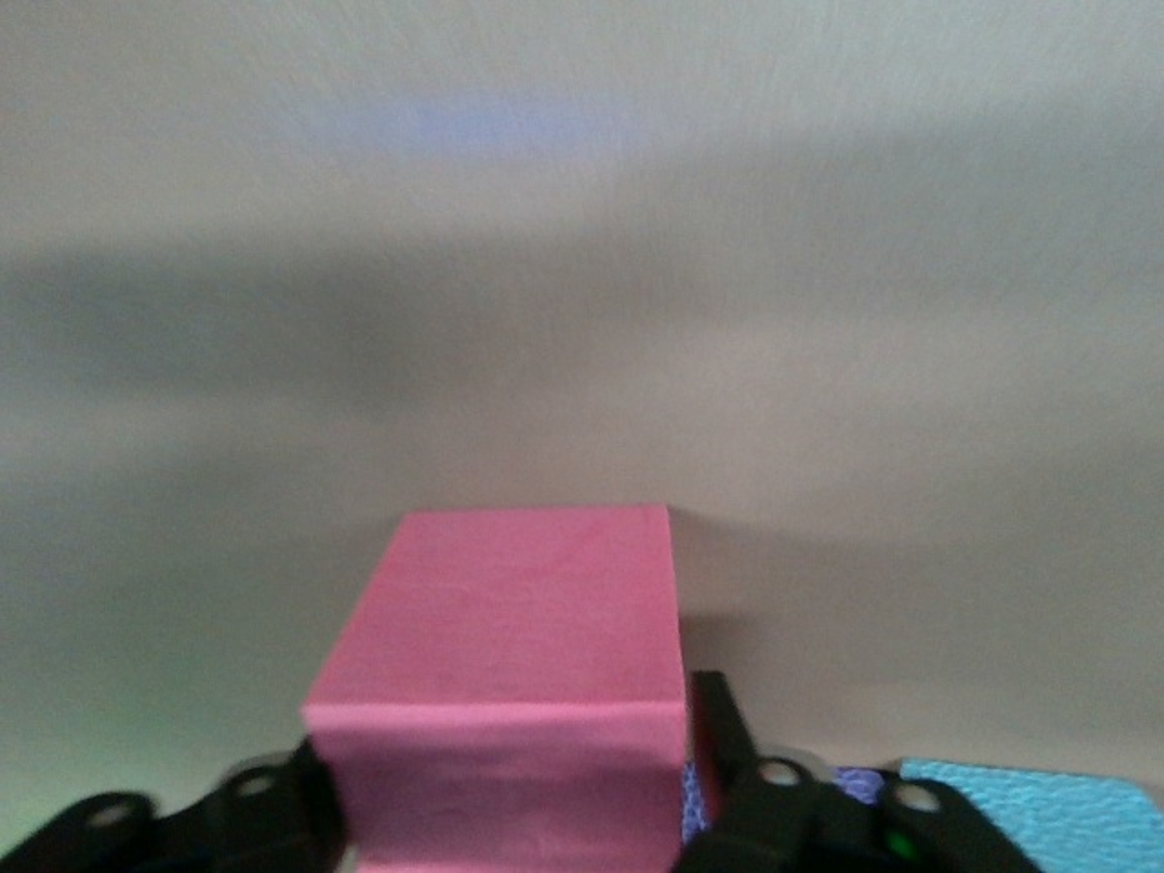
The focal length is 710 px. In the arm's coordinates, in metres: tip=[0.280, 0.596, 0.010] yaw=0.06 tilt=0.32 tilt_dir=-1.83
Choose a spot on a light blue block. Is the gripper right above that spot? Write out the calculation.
Light blue block: at (1026, 799)
Spot straight below the gripper: (548, 651)
Error right in the picture ≈ 0.120 m
Error up in the picture ≈ -0.032 m
Picture right, in the arm's axes = (cos(yaw), sin(yaw)) = (cos(0.06), sin(0.06)) = (0.998, 0.060)
Picture up, in the arm's axes = (-sin(yaw), cos(yaw)) = (-0.060, 0.998)
Move = error right × picture right + error up × picture up = 0.120 × (0.998, 0.060) + (-0.032) × (-0.060, 0.998) = (0.122, -0.025) m
New position = tip + move = (0.280, 0.596) + (0.122, -0.025) = (0.402, 0.571) m
Distance to move = √(0.122² + (-0.025)²) = 0.125 m
Lined up (within 0.02 m)? 0.125 ≥ 0.02, so no
